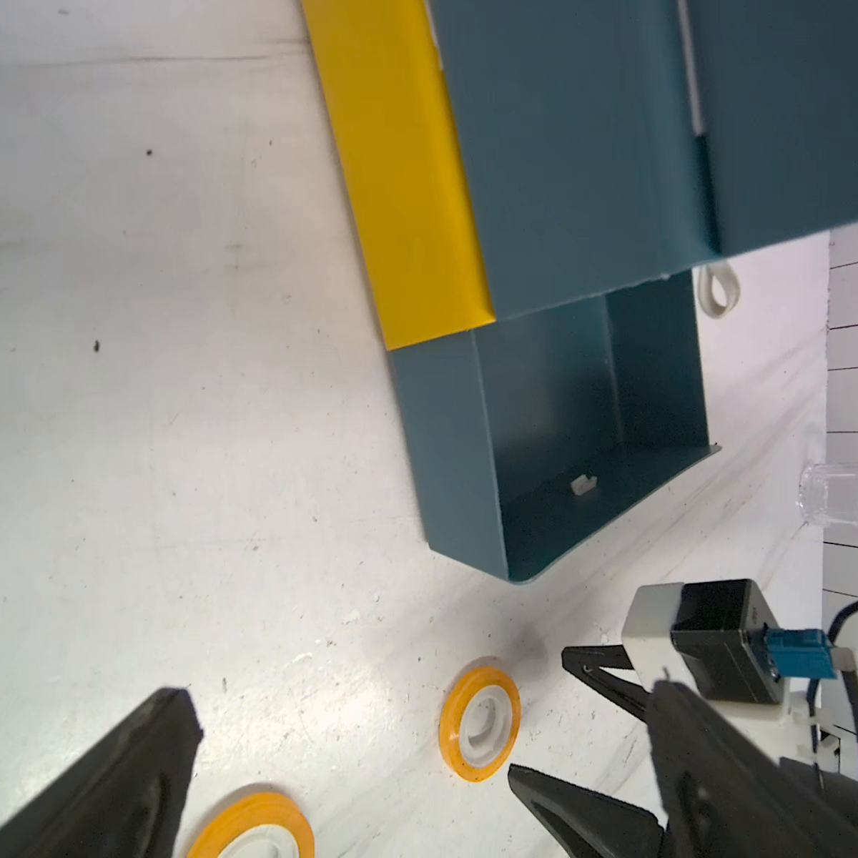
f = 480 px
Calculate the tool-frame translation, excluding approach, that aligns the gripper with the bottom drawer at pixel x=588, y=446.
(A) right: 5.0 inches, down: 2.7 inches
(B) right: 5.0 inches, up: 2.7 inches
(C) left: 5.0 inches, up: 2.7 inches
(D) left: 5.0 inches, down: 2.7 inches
A
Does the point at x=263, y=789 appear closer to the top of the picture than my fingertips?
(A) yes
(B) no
B
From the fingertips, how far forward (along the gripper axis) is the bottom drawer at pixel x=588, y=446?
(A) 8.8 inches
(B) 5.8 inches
A
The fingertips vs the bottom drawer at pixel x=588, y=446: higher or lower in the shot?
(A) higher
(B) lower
B
